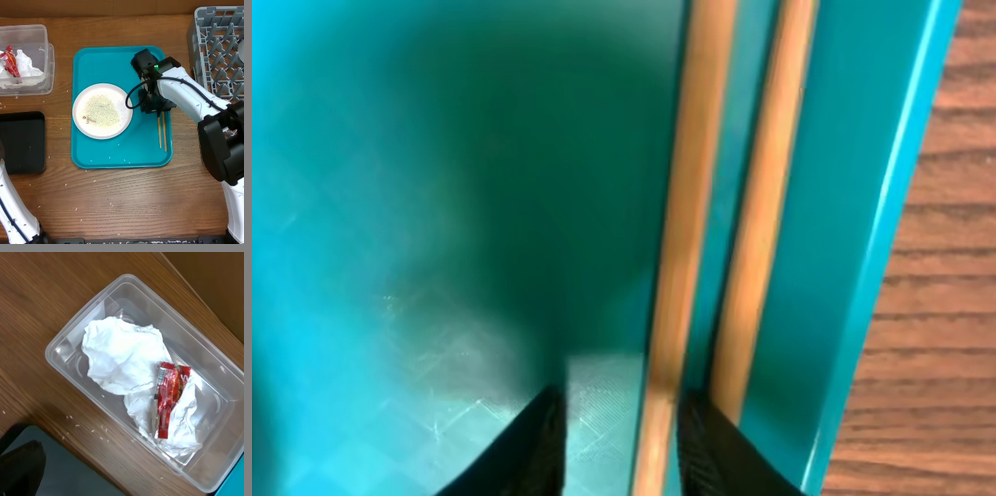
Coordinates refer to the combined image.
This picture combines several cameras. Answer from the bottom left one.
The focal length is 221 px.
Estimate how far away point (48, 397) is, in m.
0.382
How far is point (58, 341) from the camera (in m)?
0.303
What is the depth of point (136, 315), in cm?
43.0
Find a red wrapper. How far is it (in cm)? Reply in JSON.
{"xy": [167, 398], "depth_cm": 38.7}
